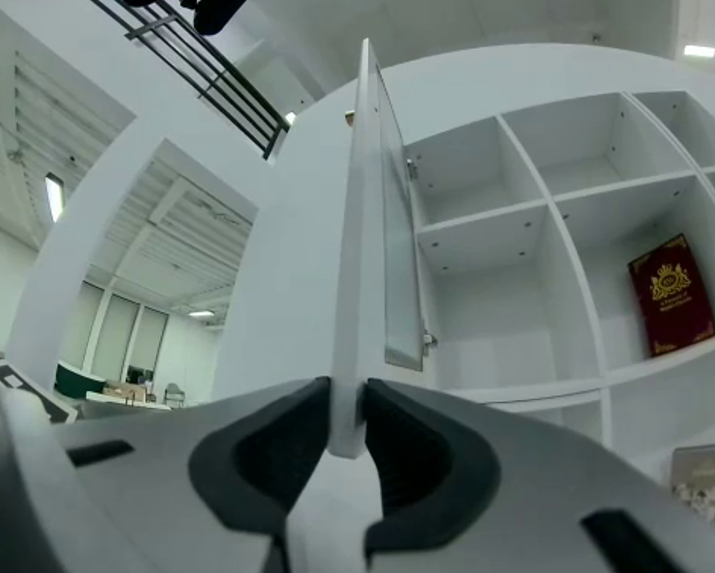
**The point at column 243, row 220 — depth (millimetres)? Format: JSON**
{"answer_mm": 1657}

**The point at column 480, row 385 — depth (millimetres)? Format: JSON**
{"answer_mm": 508}

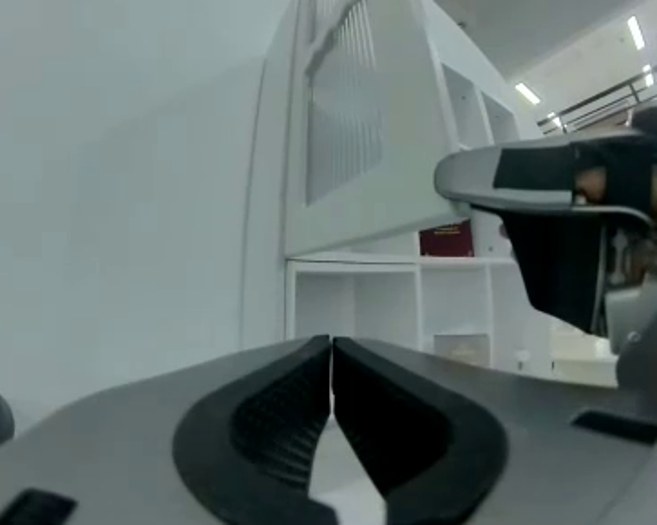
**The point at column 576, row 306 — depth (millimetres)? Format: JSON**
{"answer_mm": 127}

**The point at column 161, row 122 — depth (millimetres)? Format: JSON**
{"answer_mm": 552}

